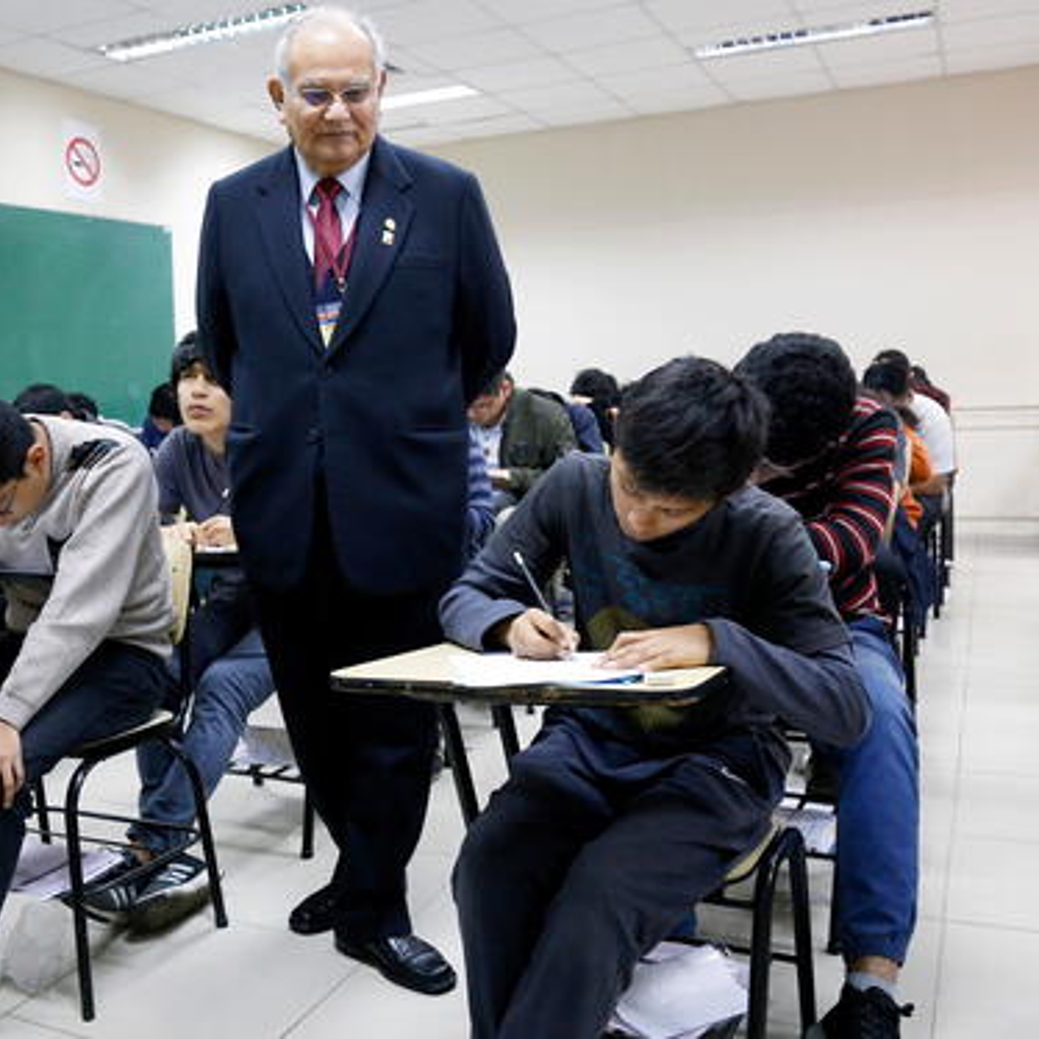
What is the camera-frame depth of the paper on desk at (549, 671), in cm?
131.1
